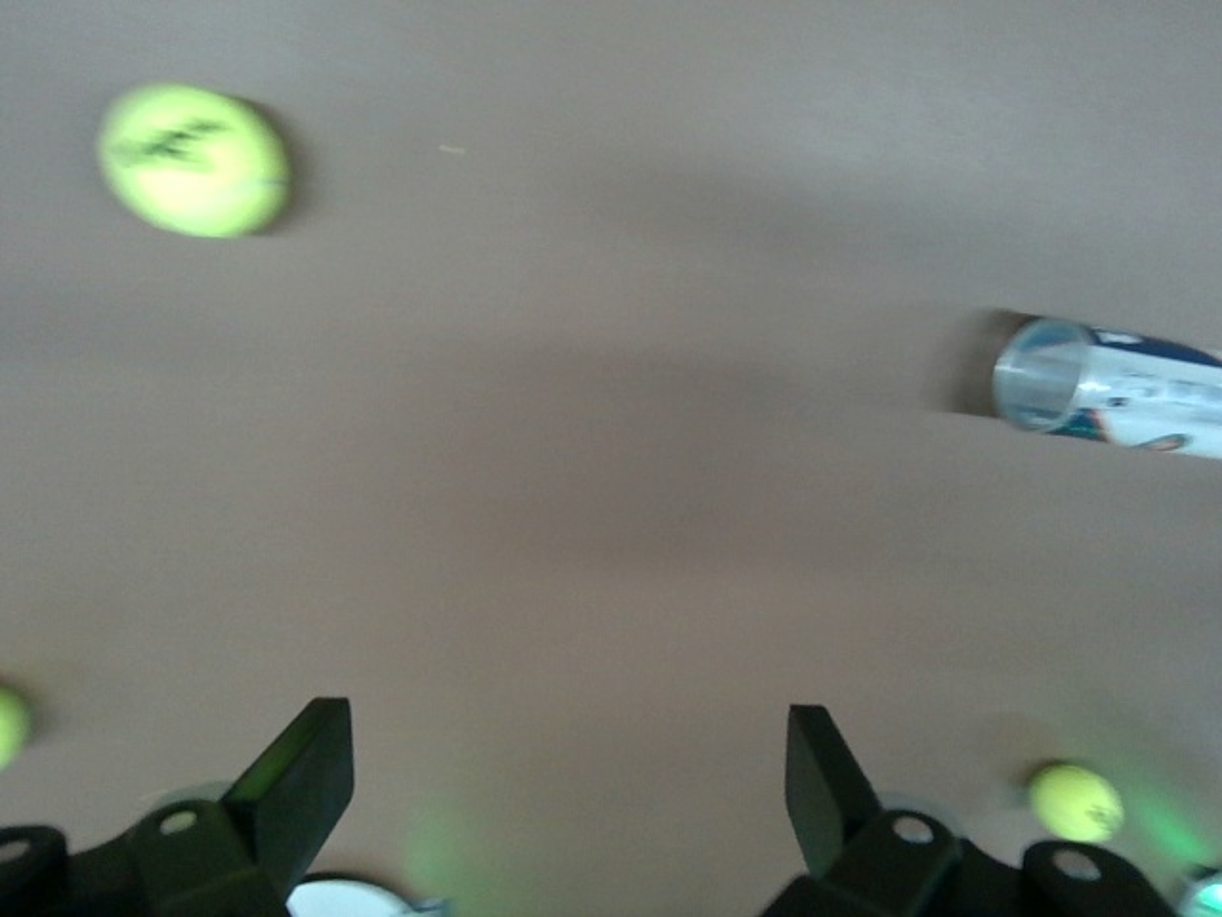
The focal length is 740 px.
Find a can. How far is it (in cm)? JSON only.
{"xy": [1131, 390], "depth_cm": 46.6}
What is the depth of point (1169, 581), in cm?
64.4
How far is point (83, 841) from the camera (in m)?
0.585
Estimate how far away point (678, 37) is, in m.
0.402
